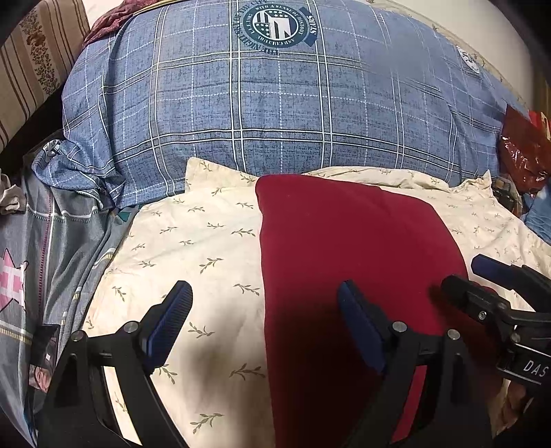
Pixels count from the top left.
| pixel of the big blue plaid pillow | (275, 110) |
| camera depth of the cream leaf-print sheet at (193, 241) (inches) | 9.4 |
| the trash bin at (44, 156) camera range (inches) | No trash bin in view |
